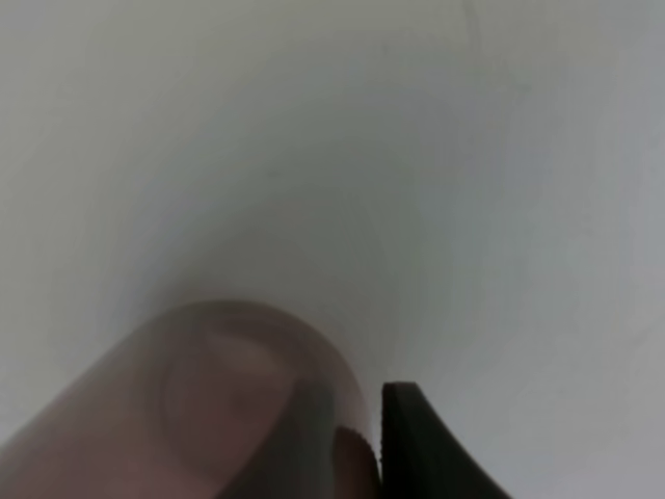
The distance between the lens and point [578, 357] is 5.5 in.
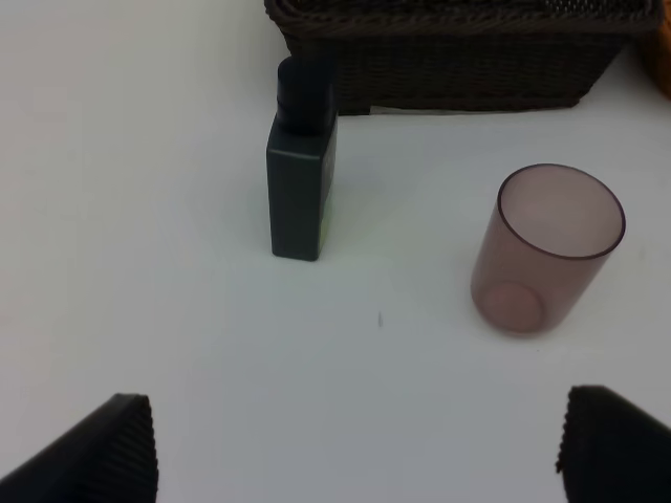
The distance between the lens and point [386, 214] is 18.9 in.
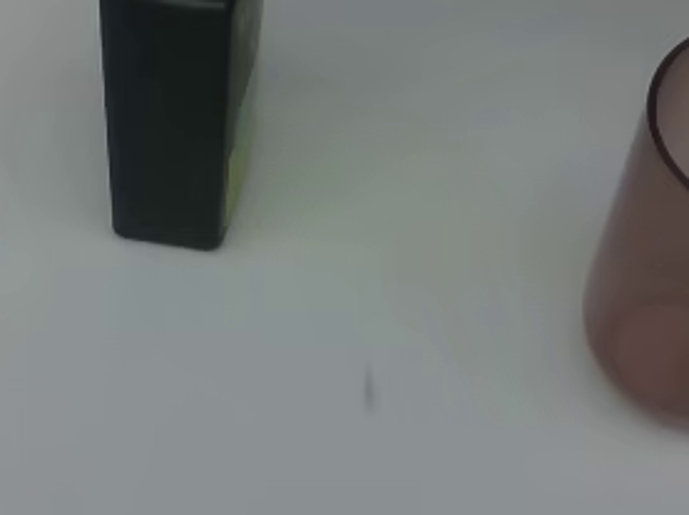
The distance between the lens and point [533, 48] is 20.1 in.
